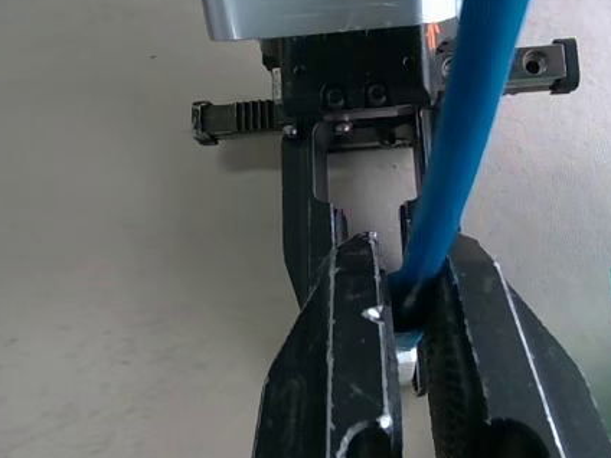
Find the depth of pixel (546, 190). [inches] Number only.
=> 6.9
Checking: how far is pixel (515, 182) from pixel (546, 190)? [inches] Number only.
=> 0.4
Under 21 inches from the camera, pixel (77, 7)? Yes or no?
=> Yes
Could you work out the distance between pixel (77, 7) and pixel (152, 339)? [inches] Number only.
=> 5.6
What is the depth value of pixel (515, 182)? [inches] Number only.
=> 7.0
